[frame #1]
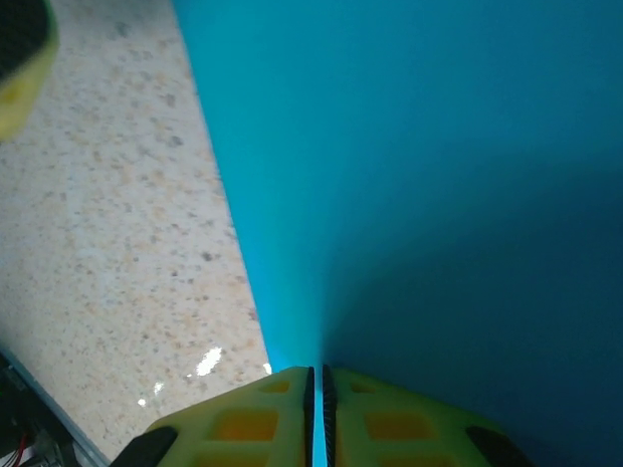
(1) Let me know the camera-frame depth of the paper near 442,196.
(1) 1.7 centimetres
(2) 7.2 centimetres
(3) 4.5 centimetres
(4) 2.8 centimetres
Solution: 2
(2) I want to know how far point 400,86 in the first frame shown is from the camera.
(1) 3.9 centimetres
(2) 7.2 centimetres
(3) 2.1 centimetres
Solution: 2
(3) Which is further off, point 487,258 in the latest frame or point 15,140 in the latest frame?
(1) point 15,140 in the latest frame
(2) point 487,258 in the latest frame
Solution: 1
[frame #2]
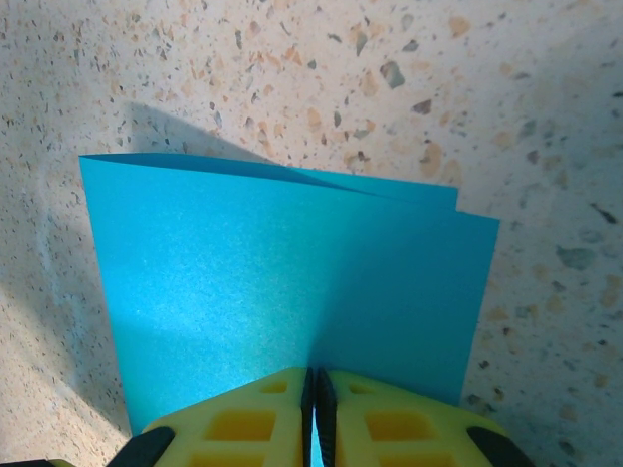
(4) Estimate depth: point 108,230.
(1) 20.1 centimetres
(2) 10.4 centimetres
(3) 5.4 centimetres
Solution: 2
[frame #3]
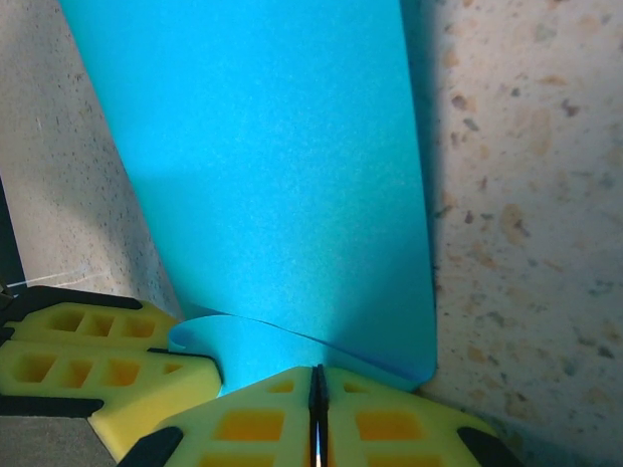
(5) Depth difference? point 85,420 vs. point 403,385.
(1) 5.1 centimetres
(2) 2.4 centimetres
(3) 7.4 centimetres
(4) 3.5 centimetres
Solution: 2
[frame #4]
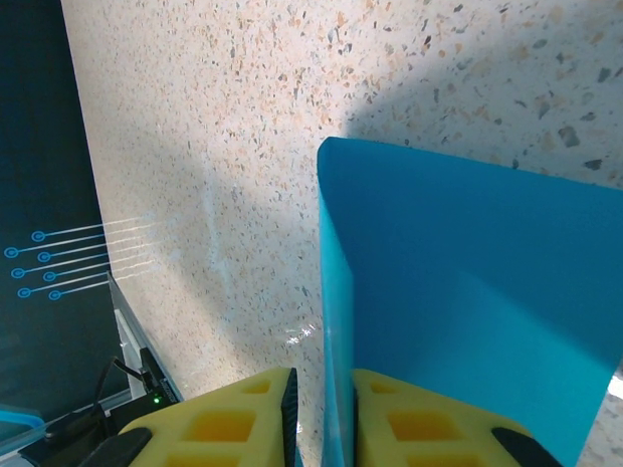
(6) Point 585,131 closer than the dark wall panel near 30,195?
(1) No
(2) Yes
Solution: 2
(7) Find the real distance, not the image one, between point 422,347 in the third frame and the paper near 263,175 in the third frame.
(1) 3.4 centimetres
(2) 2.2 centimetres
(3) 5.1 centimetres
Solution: 3
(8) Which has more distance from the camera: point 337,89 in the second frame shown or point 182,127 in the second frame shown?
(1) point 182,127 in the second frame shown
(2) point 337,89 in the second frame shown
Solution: 1
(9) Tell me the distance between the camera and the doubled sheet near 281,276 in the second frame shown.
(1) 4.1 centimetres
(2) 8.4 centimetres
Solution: 2
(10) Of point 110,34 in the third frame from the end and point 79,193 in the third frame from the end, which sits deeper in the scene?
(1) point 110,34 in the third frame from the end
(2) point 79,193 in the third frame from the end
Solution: 2
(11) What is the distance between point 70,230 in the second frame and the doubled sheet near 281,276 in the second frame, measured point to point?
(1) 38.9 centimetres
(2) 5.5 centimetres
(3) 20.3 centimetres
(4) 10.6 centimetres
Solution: 4
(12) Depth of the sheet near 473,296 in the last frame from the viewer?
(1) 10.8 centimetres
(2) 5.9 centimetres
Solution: 1
